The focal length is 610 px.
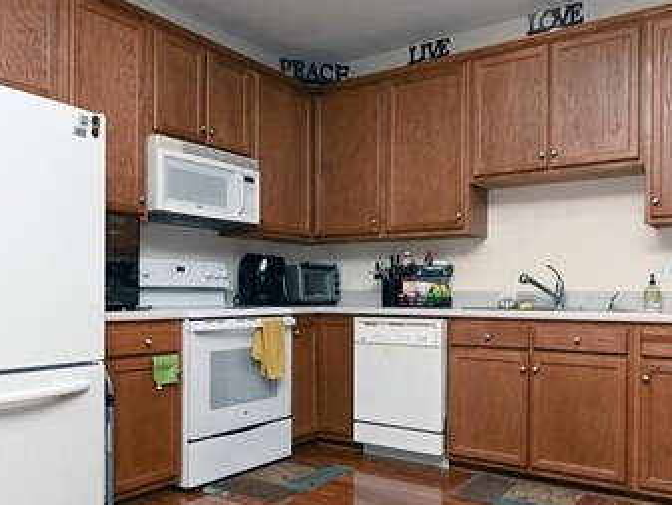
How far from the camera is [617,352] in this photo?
9.02 feet

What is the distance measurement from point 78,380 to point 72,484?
0.39 m

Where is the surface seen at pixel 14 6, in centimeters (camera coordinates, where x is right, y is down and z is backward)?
(-134, -102, -278)

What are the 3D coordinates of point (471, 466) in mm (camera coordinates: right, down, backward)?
(749, 1174, -3201)

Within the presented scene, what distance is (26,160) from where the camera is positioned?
2271mm

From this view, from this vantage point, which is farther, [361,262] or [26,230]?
[361,262]

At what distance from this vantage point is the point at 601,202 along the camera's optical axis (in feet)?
11.1

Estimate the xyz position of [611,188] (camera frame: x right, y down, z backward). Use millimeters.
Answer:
(1547, -351, -3358)

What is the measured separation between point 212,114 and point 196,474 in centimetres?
197

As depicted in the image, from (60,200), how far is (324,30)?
226 centimetres

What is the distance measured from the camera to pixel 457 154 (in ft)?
12.0

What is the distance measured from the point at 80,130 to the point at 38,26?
71 centimetres

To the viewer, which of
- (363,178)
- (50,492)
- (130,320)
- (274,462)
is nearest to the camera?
(50,492)

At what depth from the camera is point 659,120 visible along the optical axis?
298cm

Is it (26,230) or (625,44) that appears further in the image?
(625,44)

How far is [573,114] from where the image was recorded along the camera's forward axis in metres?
3.24

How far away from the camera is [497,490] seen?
9.40 ft

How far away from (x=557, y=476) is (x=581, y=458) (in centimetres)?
16

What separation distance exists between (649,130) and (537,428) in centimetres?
158

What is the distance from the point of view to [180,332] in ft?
9.76

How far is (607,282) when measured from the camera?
10.9 ft

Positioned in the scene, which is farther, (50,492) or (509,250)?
(509,250)

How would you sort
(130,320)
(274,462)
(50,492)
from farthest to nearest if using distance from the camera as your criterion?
(274,462) → (130,320) → (50,492)
